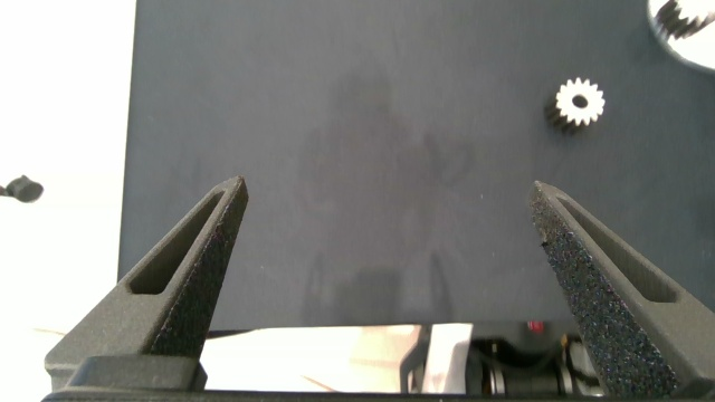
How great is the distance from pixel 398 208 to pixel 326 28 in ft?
0.67

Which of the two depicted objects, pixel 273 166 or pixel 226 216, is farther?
pixel 273 166

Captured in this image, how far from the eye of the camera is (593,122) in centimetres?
34.9

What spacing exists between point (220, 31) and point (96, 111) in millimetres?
153

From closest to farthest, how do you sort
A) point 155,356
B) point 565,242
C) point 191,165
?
point 155,356 → point 565,242 → point 191,165

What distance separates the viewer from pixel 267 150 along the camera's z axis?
360 millimetres

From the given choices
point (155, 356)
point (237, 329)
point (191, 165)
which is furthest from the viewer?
point (191, 165)

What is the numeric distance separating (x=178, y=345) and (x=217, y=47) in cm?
37.4

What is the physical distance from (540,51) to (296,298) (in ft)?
1.12

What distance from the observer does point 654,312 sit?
0.07m

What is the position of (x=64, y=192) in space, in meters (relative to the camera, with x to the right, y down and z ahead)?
(-0.295, -0.008, 0.361)

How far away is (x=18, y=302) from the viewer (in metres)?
0.35

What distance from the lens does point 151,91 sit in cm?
37.4

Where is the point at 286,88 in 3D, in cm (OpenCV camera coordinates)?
(-7.2, -11.4, 36.9)

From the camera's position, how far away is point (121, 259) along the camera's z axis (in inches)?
13.70

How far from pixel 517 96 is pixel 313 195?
0.735 feet

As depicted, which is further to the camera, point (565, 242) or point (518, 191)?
point (518, 191)

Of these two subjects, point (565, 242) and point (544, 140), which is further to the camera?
point (544, 140)

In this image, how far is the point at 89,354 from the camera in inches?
2.46

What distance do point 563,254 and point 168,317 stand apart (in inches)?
4.03

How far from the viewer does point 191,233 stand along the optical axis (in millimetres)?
95

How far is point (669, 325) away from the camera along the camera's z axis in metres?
0.07

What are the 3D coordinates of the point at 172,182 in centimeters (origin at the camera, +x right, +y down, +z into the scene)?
(-18.3, -1.8, 35.8)
